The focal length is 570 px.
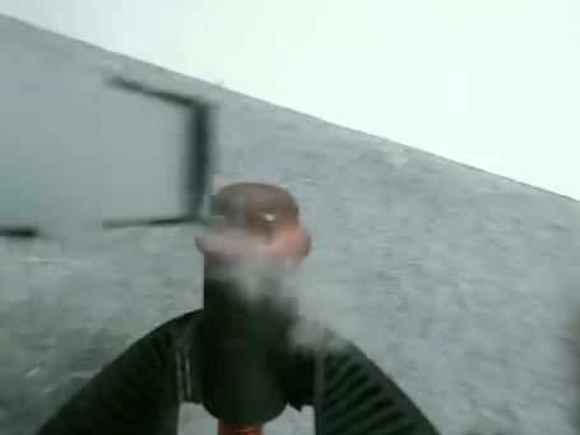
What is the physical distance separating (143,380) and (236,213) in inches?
1.21

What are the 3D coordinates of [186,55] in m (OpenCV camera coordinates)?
(-0.085, -0.133, 0.470)

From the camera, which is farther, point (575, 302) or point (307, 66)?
point (307, 66)

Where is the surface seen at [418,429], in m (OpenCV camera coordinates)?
(0.020, 0.033, 0.090)

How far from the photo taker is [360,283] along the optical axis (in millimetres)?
309

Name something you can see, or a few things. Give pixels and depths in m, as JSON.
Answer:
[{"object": "copper bolt", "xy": [254, 225], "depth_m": 0.093}, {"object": "dark sleeve", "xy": [242, 337], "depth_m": 0.101}]

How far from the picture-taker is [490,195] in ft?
1.352

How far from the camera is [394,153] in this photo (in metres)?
0.433

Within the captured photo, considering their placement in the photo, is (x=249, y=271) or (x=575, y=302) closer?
(x=249, y=271)

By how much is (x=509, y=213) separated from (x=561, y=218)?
0.041 meters

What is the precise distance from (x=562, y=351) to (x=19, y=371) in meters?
0.257

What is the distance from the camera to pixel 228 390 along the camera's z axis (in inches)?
4.16

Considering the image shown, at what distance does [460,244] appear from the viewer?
358 mm

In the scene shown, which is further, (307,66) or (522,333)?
(307,66)

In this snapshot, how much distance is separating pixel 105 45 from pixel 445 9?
0.279 metres

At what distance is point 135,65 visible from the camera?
47.1 centimetres

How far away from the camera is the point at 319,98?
455 millimetres

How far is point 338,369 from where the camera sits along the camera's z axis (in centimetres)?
10.4
